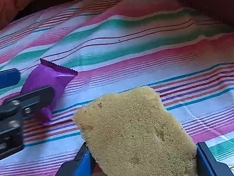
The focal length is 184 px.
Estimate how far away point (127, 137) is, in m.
0.11
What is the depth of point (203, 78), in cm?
18.5
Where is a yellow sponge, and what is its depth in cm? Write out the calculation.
Position in the image: (139, 153)
Endpoints: (102, 171), (177, 119)
Apparent span = sqrt((177 - 102)^2 + (171 - 119)^2) = 91 px
Real span: about 5.6 cm
Distance = focal length * real span / apparent span = 184 * 5.6 / 91 = 11.3 cm
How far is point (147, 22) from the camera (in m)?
0.23
